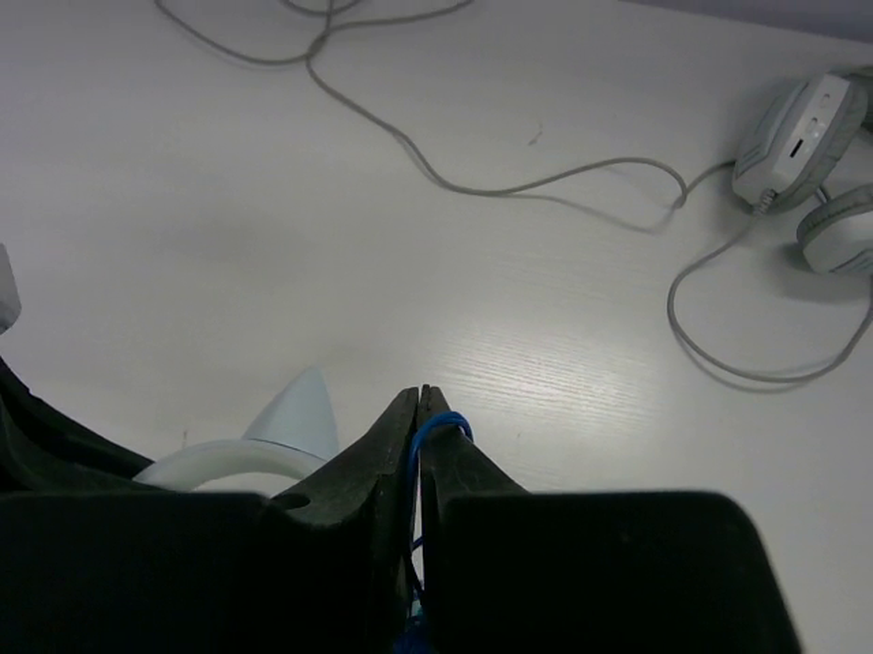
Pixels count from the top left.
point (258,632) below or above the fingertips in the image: Below.
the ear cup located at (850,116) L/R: Right.
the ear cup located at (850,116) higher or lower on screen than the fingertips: Higher.
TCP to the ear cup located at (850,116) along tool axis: 28.8 centimetres.
